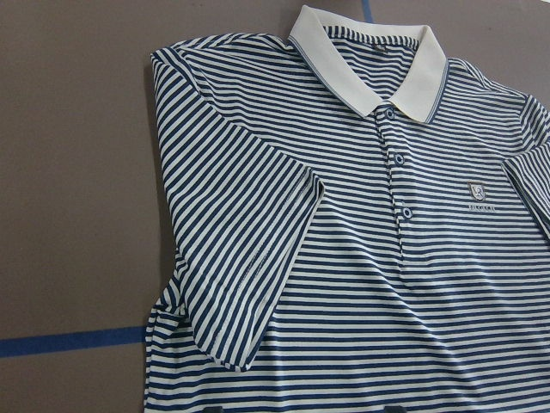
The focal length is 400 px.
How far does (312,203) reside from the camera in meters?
0.318

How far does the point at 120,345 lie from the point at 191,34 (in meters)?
0.254

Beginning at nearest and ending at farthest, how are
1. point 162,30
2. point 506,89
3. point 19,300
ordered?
point 19,300 < point 162,30 < point 506,89

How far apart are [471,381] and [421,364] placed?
0.047m

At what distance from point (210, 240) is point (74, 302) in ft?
0.300

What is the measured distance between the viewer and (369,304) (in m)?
0.308

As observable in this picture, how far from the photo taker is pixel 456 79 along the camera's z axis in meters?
0.441

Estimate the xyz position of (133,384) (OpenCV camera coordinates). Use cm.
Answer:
(-8.6, 10.6, 24.1)

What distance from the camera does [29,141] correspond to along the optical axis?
0.879ft

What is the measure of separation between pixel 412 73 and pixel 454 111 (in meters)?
0.062

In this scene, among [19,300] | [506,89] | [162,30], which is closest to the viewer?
[19,300]

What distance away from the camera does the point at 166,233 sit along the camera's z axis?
0.914 feet

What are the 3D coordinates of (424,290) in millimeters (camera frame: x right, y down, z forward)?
(123, 67, 329)

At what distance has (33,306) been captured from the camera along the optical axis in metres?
0.237

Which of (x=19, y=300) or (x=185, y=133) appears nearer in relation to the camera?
(x=19, y=300)

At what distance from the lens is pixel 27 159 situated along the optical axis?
0.263 meters

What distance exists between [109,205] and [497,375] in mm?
331

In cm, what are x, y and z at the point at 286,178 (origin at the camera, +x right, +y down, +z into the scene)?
(0.9, -2.4, 32.0)

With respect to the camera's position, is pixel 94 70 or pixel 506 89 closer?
pixel 94 70

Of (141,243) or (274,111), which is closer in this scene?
(141,243)

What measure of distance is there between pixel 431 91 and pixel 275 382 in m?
0.317

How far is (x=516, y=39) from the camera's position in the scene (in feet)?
1.683

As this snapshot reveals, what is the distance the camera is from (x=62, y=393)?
22.7 centimetres
